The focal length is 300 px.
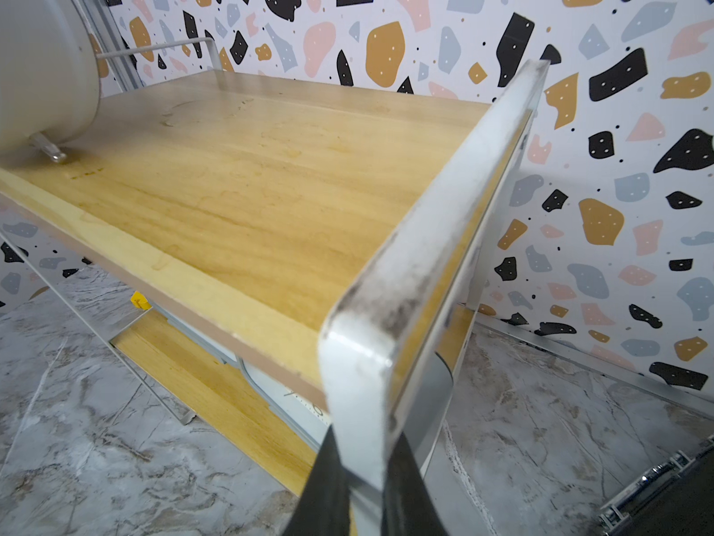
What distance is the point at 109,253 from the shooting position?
102mm

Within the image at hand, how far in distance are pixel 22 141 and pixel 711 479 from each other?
552 millimetres

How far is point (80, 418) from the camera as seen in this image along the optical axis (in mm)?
408

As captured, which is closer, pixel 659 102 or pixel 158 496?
pixel 659 102

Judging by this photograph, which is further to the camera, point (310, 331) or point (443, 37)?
point (443, 37)

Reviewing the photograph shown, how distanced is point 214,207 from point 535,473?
1.337ft

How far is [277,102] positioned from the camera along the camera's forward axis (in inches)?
8.05

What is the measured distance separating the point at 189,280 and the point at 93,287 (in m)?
0.670

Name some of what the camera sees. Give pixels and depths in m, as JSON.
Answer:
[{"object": "board", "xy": [245, 185], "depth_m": 0.127}, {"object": "clock", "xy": [26, 79], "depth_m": 0.128}]

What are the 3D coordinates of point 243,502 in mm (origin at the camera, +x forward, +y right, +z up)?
(331, -123, -238)

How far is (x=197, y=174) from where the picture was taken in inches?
5.36

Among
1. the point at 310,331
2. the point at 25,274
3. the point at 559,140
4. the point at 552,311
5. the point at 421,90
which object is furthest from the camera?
the point at 25,274

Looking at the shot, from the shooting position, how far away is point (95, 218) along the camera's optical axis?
116 millimetres

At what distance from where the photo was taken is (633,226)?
33.2cm

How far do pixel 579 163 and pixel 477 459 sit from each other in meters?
0.334

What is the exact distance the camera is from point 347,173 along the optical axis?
13.0 centimetres

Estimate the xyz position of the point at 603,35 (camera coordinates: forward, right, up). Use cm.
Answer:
(26.2, 22.3, 19.6)

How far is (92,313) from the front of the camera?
21.20 inches
